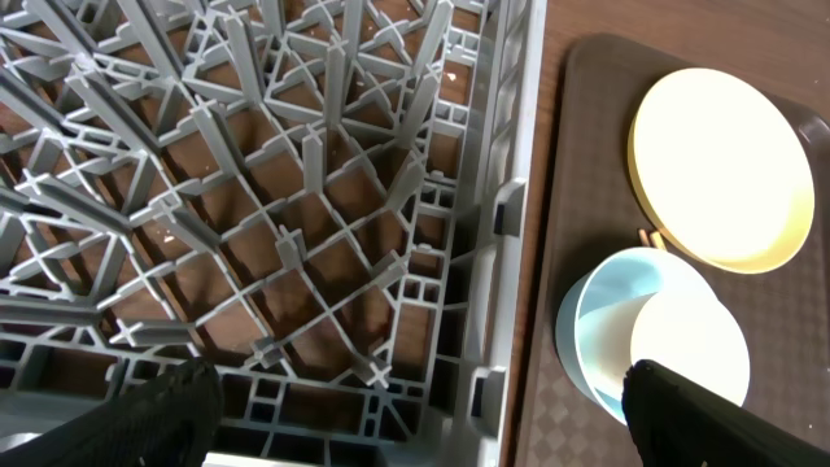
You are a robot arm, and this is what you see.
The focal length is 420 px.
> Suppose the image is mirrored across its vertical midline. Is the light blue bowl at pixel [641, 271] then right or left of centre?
left
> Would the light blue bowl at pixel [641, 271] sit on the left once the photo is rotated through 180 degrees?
yes
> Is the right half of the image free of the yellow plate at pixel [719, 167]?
no
